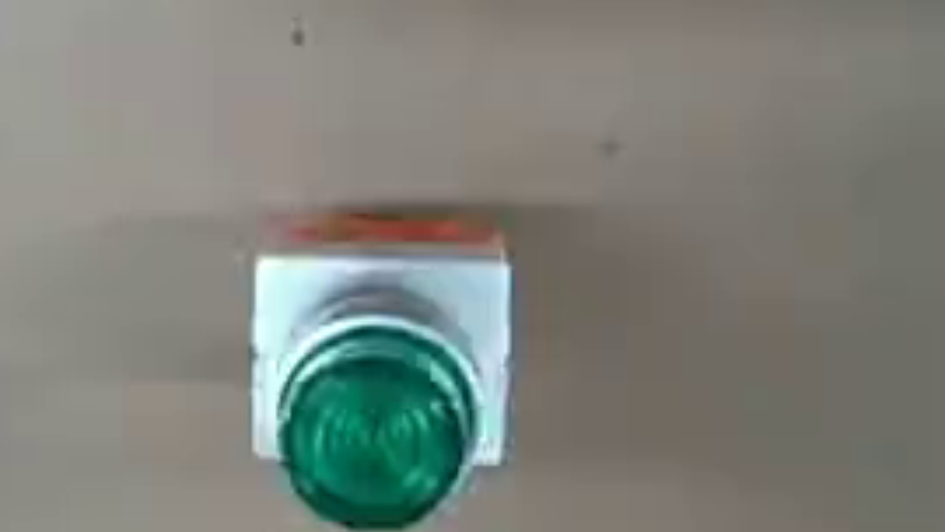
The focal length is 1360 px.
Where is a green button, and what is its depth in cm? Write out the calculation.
Pixel: (379, 432)
Endpoints: (282, 421), (470, 438)
Size in pixels = √((470 - 282)² + (438 - 421)²) = 189 px
Real size ≈ 2.6 cm
Depth = focal length × real size / size in pixels = 1360 × 2.6 / 189 = 18.7 cm
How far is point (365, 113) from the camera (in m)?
0.237
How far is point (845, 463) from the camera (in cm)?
25.2
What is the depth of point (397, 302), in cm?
20.2
